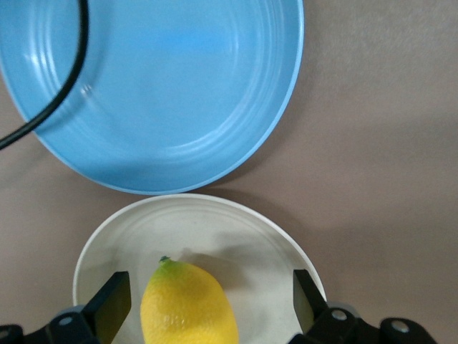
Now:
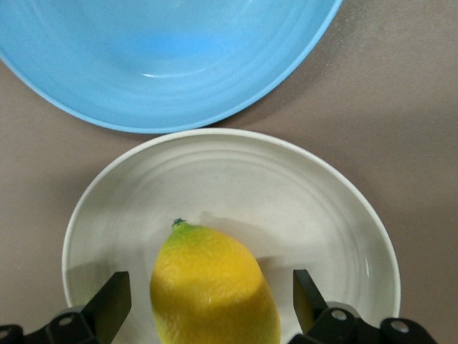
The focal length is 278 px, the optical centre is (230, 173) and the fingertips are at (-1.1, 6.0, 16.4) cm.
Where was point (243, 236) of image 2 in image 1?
[214, 267]
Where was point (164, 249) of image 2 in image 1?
[152, 280]
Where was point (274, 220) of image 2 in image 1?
[238, 256]
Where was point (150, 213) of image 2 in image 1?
[143, 247]
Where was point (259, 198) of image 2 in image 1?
[227, 239]
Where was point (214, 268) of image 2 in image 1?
[187, 297]
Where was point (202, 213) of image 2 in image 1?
[183, 249]
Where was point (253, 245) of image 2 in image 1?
[222, 274]
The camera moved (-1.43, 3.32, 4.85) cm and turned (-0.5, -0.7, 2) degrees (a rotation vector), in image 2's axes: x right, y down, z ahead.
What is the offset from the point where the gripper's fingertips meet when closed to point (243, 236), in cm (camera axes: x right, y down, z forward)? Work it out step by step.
Same point in image 1: (214, 267)
Lens distortion: small
Corrected for the turn = (214, 267) rotated by (0.5, 0.7, -2) degrees = (221, 265)
Disparity in y = 265 - 236 = 29 px
Pixels from centre = 265 - 173 = 92 px
Depth = (focal length * move down - pixels from centre * move ahead) / disparity = (278 * 3.32 - 92 * 4.85) / 29 = (922.96 - 446.2) / 29 = 476.76 / 29 = 16.4 cm
Right of the camera = (x - centre x) * depth / focal length = (243 - 230) * 16.4 / 278 = 0.8 cm
Down from the camera = (y - centre y) * depth / focal length = (236 - 173) * 16.4 / 278 = 3.7 cm
Offset = (right, down, depth) - fingertips = (0.8, 3.7, 16.4) - (-1.1, 6.0, 16.4) = (1.9, -2.3, 0.0) cm
Between the fingers? no
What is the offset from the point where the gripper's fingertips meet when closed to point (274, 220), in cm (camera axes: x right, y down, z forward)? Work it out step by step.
Same point in image 1: (238, 256)
Lens distortion: small
Corrected for the turn = (238, 256) rotated by (0.5, 0.7, -2) degrees = (244, 253)
Disparity in y = 253 - 220 = 33 px
Pixels from centre = 253 - 173 = 80 px
Depth = (focal length * move down - pixels from centre * move ahead) / disparity = (278 * 3.32 - 80 * 4.85) / 33 = (922.96 - 388) / 33 = 534.96 / 33 = 16.2 cm
Right of the camera = (x - centre x) * depth / focal length = (274 - 230) * 16.2 / 278 = 2.6 cm
Down from the camera = (y - centre y) * depth / focal length = (220 - 173) * 16.2 / 278 = 2.7 cm
Offset = (right, down, depth) - fingertips = (2.6, 2.7, 16.2) - (-1.1, 6.0, 16.4) = (3.7, -3.3, -0.2) cm
Between the fingers? no
